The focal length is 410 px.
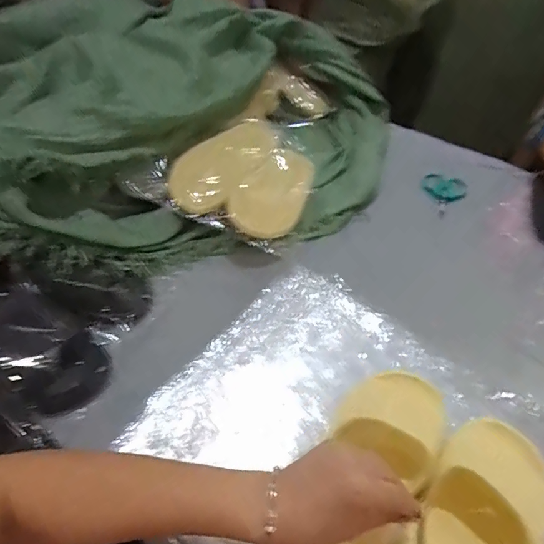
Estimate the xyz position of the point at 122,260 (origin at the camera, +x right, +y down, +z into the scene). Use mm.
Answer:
(-204, -16, 559)

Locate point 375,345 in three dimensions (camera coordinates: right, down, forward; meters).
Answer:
(0.133, 0.095, 0.525)

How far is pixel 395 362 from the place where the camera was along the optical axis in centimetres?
51.2

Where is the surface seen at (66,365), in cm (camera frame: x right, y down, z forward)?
(-23.1, 10.5, 46.0)

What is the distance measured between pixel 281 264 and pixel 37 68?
514 mm

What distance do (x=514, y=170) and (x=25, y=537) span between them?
1059 mm

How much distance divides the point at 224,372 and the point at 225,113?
47.9 cm

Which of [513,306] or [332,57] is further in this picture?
[332,57]

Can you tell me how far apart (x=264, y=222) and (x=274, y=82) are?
52.7 cm

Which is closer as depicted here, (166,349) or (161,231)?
(166,349)

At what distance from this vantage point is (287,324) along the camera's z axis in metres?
0.524

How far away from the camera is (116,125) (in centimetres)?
61.5

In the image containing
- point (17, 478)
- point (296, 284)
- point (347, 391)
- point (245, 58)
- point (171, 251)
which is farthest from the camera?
point (245, 58)

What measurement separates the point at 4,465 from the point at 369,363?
38.4 centimetres

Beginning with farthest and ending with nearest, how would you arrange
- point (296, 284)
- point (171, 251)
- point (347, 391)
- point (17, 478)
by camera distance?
point (171, 251)
point (296, 284)
point (347, 391)
point (17, 478)

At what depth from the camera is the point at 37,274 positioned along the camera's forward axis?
1.554 feet

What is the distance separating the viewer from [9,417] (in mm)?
433

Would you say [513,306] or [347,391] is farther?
[513,306]

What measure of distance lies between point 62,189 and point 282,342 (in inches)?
14.60

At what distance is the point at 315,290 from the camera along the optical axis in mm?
557

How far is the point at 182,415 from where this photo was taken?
16.95 inches

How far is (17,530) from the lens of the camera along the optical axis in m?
0.263

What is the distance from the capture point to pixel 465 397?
0.479m
